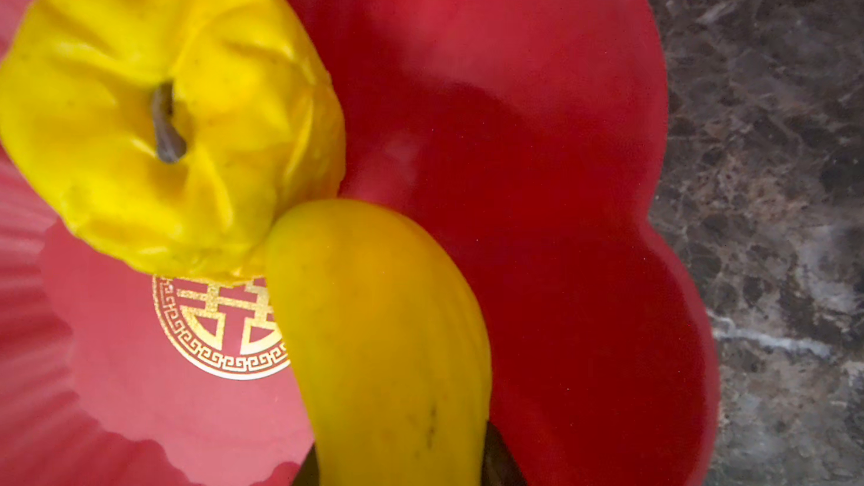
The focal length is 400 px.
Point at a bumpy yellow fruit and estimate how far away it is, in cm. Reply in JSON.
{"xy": [187, 20], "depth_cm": 8.3}
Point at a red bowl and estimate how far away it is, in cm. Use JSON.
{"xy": [42, 430], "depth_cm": 13.1}
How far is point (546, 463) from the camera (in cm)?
10.7
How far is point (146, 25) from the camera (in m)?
0.081
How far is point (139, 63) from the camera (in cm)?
8.0
